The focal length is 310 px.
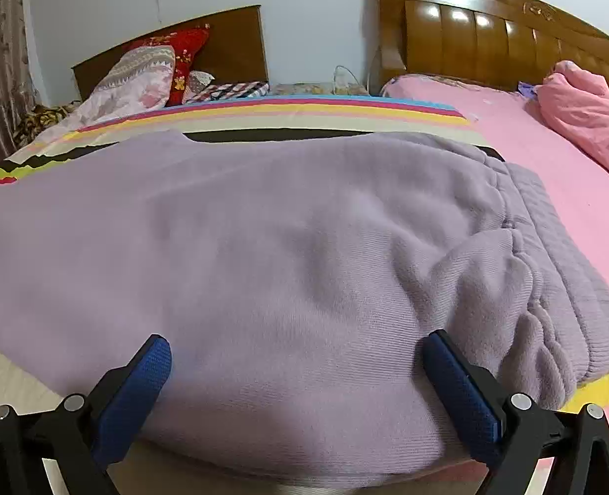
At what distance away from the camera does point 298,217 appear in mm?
157

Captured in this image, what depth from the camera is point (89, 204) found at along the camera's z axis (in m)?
0.212

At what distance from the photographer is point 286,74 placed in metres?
1.449

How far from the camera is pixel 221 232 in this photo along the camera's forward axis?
0.523ft

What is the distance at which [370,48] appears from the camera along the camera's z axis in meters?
1.284

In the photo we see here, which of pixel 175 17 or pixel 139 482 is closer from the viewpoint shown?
pixel 139 482

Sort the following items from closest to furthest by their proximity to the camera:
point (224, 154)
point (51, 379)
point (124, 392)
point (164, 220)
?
point (124, 392), point (51, 379), point (164, 220), point (224, 154)

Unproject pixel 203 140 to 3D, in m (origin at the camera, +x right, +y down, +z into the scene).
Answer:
(-0.113, -0.121, 0.318)

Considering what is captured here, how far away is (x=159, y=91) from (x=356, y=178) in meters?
1.290

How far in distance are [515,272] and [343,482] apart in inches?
4.06

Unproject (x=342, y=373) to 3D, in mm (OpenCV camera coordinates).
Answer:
(13, 42, 95)

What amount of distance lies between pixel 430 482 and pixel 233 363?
8.3cm

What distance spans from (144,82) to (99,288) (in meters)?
1.334

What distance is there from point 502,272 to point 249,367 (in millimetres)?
107

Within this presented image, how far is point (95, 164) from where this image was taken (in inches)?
10.47

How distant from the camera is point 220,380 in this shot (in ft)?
0.316

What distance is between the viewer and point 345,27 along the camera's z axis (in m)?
1.232

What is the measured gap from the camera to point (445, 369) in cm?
8.3

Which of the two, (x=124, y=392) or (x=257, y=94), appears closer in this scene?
(x=124, y=392)

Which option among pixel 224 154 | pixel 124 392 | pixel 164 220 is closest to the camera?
pixel 124 392

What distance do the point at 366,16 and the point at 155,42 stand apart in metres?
1.092

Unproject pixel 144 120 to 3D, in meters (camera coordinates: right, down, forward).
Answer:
(-0.285, -0.230, 0.461)

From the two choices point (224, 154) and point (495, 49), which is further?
point (495, 49)
